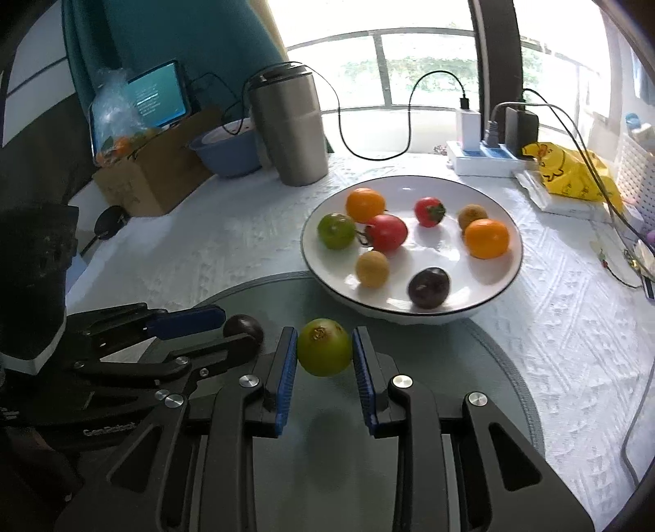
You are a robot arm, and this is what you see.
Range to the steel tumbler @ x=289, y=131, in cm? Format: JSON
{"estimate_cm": 27.7}
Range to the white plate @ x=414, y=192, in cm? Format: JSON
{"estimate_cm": 23.9}
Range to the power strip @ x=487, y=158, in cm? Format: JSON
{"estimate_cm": 25.5}
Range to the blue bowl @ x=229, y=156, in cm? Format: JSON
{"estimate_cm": 35.9}
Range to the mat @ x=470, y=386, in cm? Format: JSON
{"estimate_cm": 11.7}
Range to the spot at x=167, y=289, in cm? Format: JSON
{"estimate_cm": 23.8}
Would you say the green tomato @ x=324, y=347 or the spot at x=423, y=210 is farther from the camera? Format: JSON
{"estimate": "spot at x=423, y=210"}
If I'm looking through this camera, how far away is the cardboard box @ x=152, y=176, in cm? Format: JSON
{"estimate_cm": 32.6}
